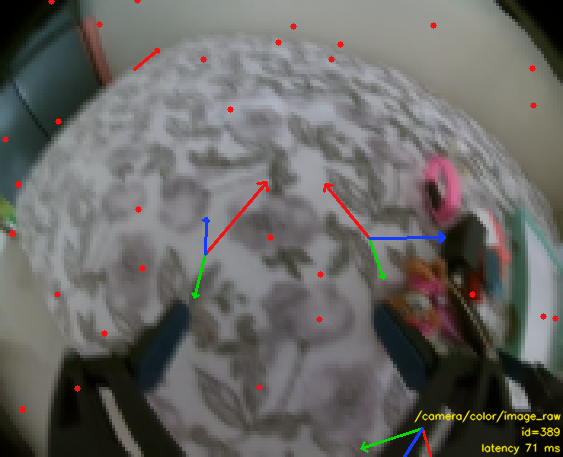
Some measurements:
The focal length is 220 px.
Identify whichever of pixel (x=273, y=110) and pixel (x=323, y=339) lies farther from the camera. pixel (x=273, y=110)
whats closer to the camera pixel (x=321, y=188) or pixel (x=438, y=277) pixel (x=438, y=277)
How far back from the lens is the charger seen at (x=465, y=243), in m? about 0.132 m
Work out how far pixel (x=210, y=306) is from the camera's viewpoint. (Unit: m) about 0.146 m
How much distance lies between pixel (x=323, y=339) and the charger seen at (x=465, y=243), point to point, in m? about 0.141 m
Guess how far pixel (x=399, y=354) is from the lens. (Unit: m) about 0.076 m
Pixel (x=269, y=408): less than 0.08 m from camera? no
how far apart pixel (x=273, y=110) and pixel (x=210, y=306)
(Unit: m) about 0.224 m
